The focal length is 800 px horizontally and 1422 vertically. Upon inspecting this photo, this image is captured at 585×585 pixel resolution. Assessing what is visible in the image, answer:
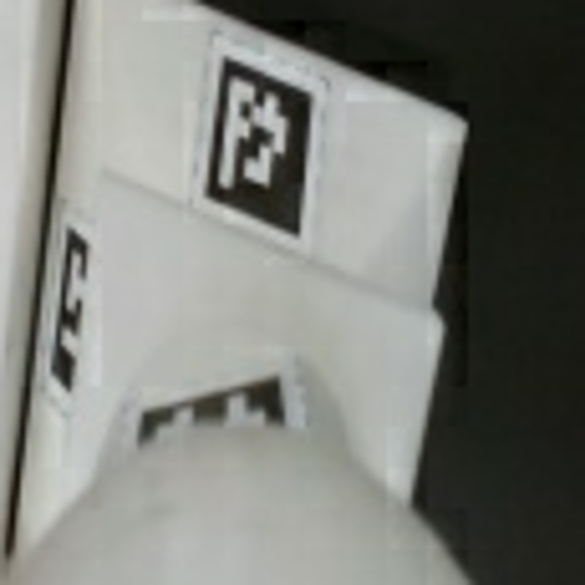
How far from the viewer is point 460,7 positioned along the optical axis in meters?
0.19

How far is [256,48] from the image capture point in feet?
0.57

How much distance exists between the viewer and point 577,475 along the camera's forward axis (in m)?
0.20

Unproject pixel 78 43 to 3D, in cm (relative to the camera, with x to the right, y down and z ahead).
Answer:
(-4.6, -3.0, 16.9)

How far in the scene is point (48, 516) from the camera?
183 mm

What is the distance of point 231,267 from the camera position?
126 mm

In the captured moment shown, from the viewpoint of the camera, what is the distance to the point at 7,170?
15.3 cm

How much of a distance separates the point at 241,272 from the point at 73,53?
0.06 metres

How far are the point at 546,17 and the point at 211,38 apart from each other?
75 millimetres

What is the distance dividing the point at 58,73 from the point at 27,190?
0.058ft

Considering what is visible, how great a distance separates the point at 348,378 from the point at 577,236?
88 mm

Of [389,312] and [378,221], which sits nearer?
[389,312]

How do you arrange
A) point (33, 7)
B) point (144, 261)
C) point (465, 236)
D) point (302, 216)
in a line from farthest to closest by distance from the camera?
point (465, 236) > point (302, 216) > point (33, 7) > point (144, 261)

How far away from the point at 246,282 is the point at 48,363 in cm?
7.1

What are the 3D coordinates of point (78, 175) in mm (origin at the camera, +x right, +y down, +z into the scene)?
(-46, -14, 170)

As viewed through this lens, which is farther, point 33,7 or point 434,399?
point 434,399

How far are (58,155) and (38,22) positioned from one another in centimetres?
2.4

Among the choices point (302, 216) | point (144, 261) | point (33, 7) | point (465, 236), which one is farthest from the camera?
point (465, 236)

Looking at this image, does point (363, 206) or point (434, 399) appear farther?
point (434, 399)

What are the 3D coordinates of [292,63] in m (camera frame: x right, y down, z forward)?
(0.000, -0.028, 0.176)

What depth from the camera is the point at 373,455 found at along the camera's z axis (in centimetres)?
13.2

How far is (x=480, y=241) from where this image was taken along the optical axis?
0.19 meters

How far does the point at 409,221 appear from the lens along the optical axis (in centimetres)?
17.8
